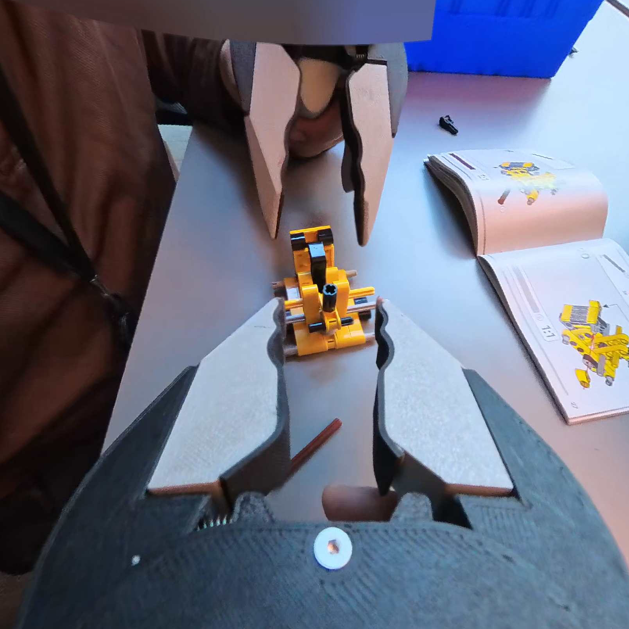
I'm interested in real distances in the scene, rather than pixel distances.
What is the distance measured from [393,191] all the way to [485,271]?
102 millimetres

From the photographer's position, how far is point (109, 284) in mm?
246

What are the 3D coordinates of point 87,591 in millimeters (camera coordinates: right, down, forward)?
(-34, 42, 48)

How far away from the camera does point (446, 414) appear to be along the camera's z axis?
75 mm

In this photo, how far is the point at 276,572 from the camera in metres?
0.045

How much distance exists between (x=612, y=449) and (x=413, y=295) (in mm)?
133

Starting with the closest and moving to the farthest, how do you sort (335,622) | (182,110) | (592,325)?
(335,622) → (592,325) → (182,110)

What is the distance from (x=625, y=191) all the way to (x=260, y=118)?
30.1cm

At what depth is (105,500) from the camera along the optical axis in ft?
0.198

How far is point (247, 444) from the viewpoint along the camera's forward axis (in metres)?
0.070

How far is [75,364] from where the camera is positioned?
23.3 centimetres

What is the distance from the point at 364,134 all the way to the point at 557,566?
20.3 centimetres

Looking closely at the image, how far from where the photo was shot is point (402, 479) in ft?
0.221

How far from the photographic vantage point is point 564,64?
38.2 cm

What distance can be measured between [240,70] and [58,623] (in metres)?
0.217

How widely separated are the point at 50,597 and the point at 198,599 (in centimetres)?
2.4

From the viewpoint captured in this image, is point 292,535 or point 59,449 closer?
point 292,535

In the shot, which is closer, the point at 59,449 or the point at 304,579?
the point at 304,579

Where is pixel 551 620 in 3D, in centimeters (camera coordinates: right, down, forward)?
(3.2, 4.1, 3.9)

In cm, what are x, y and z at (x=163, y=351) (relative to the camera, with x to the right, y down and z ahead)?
(-8.8, 2.3, 19.1)

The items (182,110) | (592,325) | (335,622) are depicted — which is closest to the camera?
(335,622)

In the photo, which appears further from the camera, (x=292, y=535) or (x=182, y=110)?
(x=182, y=110)

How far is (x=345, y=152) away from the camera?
231 millimetres
